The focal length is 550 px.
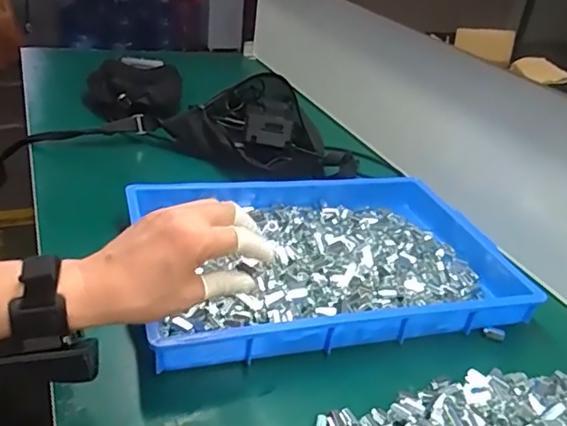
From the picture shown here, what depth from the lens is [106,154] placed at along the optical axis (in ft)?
2.929

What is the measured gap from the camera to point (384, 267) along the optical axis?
0.638 m

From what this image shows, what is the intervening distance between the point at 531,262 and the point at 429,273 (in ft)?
0.516

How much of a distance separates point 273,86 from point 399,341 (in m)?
0.523

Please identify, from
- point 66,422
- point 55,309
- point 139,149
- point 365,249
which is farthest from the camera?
point 139,149

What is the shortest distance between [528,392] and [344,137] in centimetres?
63.9

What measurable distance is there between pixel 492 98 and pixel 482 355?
32.9 cm

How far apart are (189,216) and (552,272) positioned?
1.608ft

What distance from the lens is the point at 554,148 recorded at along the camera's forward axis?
2.172 feet

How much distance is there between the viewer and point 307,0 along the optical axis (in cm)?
121.9

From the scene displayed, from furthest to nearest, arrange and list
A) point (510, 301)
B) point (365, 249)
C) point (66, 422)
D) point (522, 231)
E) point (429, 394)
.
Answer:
point (522, 231) → point (365, 249) → point (510, 301) → point (429, 394) → point (66, 422)

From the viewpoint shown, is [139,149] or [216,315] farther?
[139,149]

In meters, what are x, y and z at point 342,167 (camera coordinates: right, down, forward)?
(0.088, -0.068, 0.827)

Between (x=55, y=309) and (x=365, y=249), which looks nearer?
(x=55, y=309)

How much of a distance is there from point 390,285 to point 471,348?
10.6cm

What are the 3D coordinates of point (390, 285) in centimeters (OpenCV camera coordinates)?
(11.9, 8.1, 61.7)

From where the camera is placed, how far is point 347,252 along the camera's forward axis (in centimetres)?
63.7

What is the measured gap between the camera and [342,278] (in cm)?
60.3

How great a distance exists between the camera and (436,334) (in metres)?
0.584

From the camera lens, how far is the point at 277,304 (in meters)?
0.555

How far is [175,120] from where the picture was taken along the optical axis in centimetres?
90.7

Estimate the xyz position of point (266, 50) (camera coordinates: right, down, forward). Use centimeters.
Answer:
(-4.4, -41.3, 141.0)
